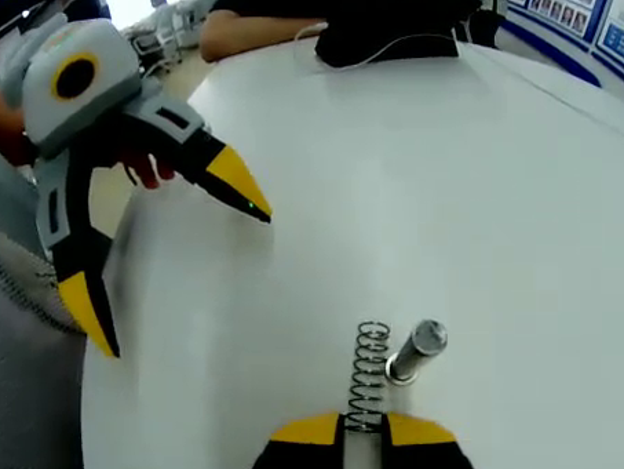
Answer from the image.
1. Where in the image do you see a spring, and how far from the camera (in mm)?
[367, 367], 127 millimeters
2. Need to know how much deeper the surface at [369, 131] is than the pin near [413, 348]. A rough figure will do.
Roughly 160 millimeters
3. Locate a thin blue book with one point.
I can't spot any thin blue book.
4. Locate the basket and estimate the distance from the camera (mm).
I can't tell, because I don't see any basket.
